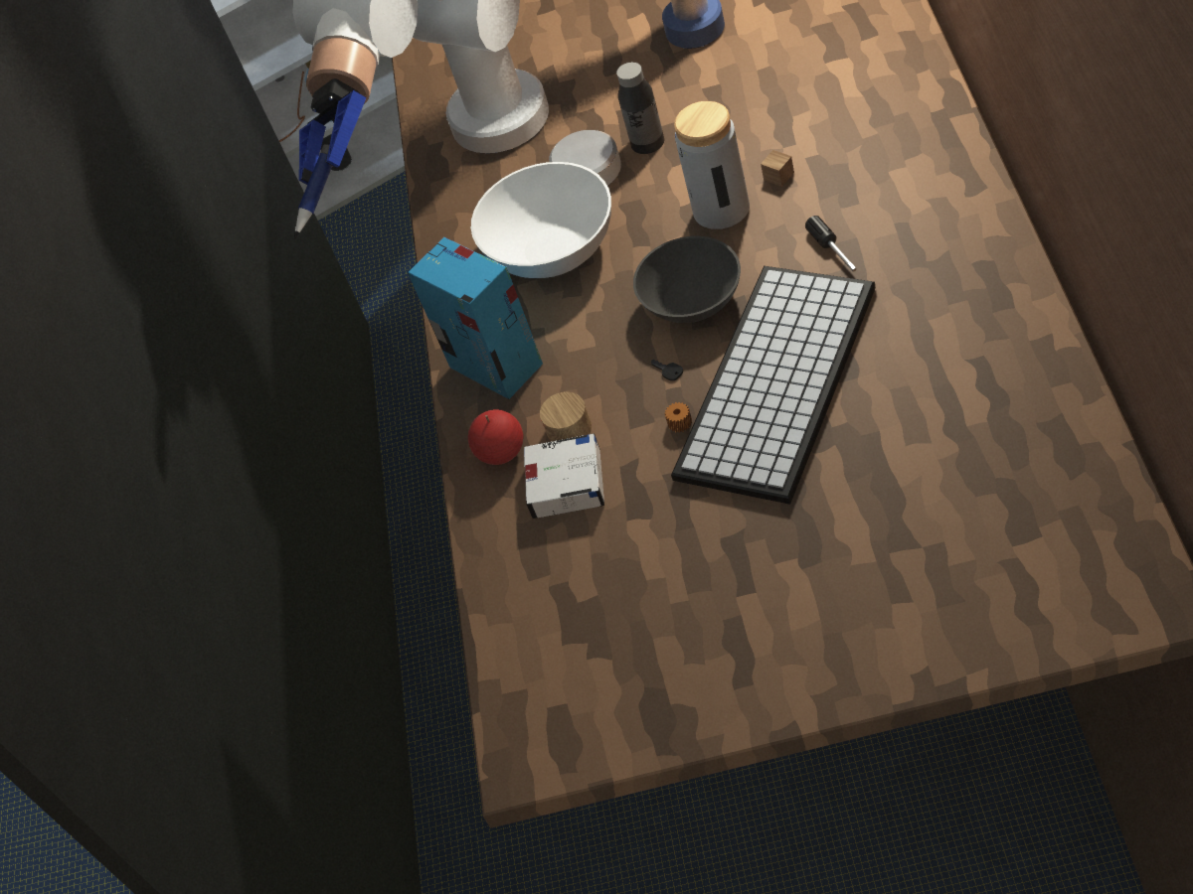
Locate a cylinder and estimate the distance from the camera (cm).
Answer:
(565, 416), 179.0 cm

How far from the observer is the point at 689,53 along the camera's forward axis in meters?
2.163

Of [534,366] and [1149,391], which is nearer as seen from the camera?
[1149,391]

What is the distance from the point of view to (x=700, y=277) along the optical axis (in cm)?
191.1

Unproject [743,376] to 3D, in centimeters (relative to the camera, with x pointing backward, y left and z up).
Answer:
(-179.2, -15.7, 7.5)

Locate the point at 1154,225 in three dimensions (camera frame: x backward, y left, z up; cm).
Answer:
(-143.5, -48.0, 19.0)

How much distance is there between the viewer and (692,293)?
1900mm

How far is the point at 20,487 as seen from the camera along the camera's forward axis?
4.881ft

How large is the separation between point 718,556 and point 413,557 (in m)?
1.327

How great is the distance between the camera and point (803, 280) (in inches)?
73.11

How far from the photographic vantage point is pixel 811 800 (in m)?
2.489

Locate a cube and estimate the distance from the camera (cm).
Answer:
(777, 168), 196.0 cm

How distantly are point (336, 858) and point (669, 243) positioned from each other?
0.903 metres

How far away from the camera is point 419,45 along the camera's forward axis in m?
2.298

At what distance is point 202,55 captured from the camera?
2.543 meters

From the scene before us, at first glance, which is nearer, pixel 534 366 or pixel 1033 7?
pixel 1033 7

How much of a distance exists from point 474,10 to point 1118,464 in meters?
0.901

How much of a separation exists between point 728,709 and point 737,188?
0.644 metres

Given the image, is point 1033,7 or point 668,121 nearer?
point 1033,7
